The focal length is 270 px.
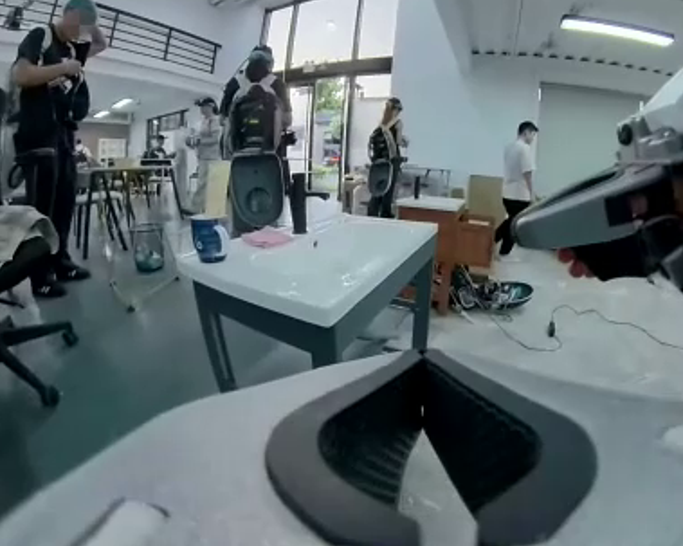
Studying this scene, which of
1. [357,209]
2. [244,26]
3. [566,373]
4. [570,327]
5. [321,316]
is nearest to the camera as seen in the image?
[321,316]

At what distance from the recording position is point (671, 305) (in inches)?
51.78

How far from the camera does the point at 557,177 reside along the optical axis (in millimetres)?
2939

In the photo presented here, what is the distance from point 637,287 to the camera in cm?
173.1

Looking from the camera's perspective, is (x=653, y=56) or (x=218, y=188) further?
(x=653, y=56)

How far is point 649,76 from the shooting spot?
5.223 feet

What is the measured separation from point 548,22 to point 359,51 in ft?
11.454

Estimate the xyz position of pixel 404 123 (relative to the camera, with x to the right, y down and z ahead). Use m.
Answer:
(0.896, -2.343, 3.772)

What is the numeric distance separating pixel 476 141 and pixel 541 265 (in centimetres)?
212.3

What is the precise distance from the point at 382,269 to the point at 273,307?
22.4 cm

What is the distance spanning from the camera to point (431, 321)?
1781mm

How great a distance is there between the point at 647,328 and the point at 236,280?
2477 millimetres

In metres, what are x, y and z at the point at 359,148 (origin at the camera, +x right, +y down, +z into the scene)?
(0.251, -2.286, 4.740)

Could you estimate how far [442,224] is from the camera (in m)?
1.608

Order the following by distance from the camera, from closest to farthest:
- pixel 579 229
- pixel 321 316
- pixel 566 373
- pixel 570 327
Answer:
pixel 579 229 < pixel 321 316 < pixel 566 373 < pixel 570 327

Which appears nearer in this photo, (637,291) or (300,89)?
(637,291)

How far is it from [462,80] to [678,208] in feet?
14.464

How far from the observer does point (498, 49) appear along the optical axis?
2.555 meters

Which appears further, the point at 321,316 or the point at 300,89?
the point at 300,89

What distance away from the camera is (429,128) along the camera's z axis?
361.0 cm

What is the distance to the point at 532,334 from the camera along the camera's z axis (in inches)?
58.27

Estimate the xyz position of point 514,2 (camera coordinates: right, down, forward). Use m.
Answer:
(1.535, -2.676, 1.481)

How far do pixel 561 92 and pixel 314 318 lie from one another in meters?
4.574
